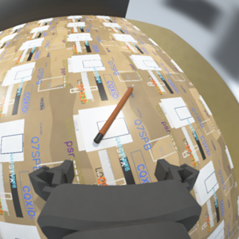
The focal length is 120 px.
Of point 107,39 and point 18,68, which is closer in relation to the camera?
point 18,68

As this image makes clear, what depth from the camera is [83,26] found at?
365 mm

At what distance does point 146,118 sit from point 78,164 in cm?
12.9

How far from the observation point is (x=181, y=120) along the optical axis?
0.220 m

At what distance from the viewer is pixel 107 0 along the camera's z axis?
423mm

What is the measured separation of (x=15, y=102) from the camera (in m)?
0.153

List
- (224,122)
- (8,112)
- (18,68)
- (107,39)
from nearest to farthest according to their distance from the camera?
(8,112)
(18,68)
(107,39)
(224,122)

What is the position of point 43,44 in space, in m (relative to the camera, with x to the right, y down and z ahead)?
(-0.221, -0.225, 0.254)

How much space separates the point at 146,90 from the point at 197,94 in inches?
6.78

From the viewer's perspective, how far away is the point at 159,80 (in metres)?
0.266

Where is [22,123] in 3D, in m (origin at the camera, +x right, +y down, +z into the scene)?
(-0.148, 0.007, 0.142)

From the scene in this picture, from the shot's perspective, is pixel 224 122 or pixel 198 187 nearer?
pixel 198 187

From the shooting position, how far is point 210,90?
2058 millimetres

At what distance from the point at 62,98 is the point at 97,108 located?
0.062 meters

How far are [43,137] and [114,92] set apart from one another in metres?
0.140

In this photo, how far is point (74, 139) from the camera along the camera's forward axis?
15.4 centimetres

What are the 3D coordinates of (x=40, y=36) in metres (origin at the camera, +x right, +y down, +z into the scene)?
(-0.266, -0.287, 0.276)

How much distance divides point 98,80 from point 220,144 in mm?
324

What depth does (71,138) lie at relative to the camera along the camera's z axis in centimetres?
15.4

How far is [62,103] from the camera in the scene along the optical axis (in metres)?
0.176

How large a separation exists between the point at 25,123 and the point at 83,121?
0.094m

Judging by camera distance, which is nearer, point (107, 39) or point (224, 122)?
point (107, 39)

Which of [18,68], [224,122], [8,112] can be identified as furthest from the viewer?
[224,122]
